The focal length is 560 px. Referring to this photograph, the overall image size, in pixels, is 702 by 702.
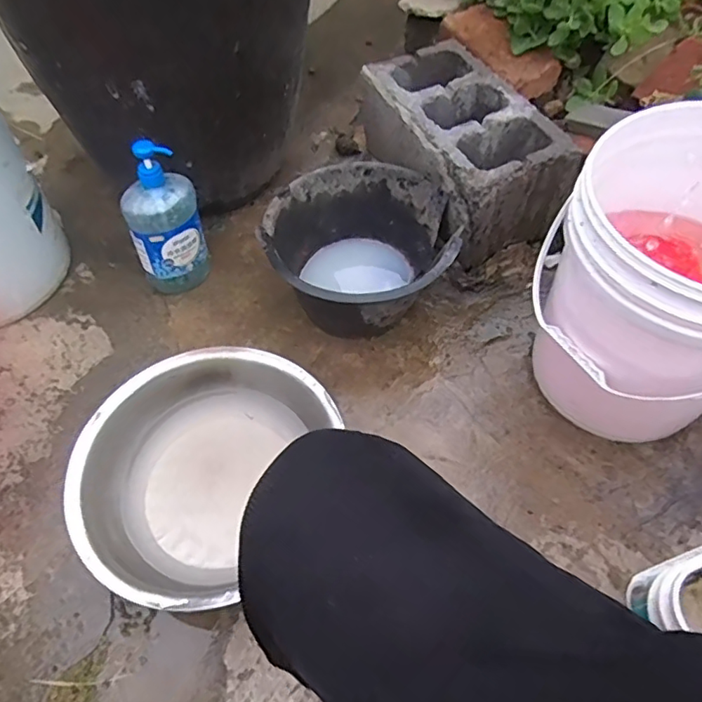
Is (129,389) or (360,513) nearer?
(360,513)

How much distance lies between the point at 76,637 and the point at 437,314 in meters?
0.70

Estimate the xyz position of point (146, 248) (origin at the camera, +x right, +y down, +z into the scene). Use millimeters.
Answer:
(-331, -165, 902)

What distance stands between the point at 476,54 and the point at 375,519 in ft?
3.15

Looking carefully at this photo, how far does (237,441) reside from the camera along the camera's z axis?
82.4 cm

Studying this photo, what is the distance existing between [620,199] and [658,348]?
246mm

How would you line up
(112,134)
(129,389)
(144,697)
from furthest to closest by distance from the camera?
(112,134) → (129,389) → (144,697)

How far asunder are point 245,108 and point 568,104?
0.57m

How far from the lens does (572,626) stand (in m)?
0.29

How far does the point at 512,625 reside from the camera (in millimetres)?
282

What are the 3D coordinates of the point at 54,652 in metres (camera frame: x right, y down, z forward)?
(-0.369, 0.375, 0.694)

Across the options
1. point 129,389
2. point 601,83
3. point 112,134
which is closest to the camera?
point 129,389

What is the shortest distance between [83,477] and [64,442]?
0.505 ft

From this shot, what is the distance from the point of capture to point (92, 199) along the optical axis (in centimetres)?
110.9

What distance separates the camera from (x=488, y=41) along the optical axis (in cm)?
100.1

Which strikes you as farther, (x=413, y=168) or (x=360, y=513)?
(x=413, y=168)

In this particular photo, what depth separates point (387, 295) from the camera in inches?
30.81

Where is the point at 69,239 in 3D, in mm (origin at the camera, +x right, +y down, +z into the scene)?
(-534, -211, 1060)

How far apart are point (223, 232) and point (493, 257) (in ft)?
1.68

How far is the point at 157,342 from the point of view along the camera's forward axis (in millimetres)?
927

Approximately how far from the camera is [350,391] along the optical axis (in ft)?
2.90

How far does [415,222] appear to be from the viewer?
3.150ft
